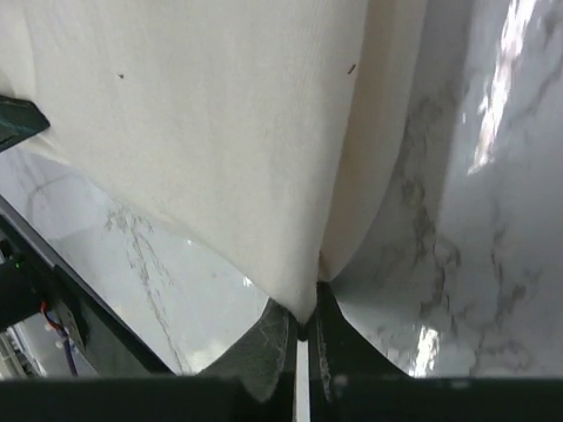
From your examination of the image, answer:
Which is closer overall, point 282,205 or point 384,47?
point 384,47

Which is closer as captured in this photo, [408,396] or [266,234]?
[408,396]

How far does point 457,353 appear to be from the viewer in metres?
0.12

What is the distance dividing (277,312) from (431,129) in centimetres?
5.6

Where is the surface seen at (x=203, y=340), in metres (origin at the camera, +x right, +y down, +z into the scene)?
(-0.042, 0.070, 0.248)

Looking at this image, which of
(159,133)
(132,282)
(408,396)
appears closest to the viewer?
(408,396)

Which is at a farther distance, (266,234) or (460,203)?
(266,234)

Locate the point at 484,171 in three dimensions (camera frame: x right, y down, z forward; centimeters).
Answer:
(4.3, -0.8, 9.4)

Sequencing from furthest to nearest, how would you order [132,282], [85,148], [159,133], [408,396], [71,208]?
[71,208] > [132,282] > [85,148] > [159,133] > [408,396]

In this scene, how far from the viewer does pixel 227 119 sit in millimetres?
144

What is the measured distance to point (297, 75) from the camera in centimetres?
11.8

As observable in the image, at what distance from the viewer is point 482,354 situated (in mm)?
113

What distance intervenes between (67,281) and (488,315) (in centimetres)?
40.9

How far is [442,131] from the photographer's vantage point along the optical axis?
98mm

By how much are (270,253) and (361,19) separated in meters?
0.07

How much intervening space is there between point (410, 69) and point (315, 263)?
6.2cm

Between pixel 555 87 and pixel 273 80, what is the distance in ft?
0.23

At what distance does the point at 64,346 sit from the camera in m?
0.55

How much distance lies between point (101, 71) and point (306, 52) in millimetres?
104

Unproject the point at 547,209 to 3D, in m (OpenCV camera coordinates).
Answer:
(0.053, 0.000, 0.087)

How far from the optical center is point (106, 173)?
21.2 centimetres

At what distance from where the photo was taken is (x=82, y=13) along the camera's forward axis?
17.9 cm

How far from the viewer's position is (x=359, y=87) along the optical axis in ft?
0.36
